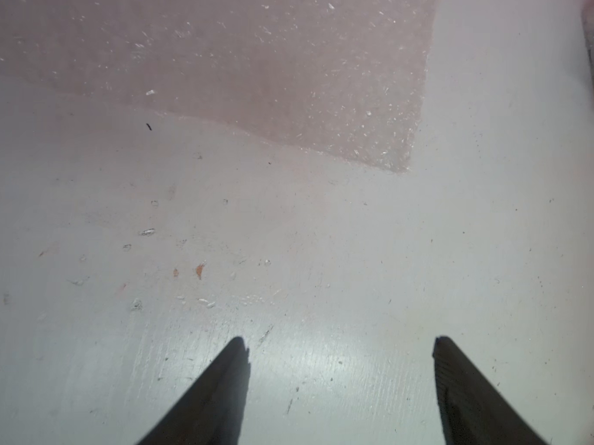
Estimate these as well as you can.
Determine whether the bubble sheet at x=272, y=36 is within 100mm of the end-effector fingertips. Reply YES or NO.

NO.

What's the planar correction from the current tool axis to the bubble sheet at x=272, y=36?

Left 40mm, up 87mm.

